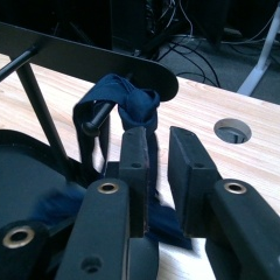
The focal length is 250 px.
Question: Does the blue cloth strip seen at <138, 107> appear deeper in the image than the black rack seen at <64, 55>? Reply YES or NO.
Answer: NO

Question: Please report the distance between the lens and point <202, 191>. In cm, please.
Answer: 7.8 cm

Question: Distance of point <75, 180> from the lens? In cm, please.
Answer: 29.8 cm

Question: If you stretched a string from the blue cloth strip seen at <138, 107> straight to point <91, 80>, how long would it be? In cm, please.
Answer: 5.8 cm

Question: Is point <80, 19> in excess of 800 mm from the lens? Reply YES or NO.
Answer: YES

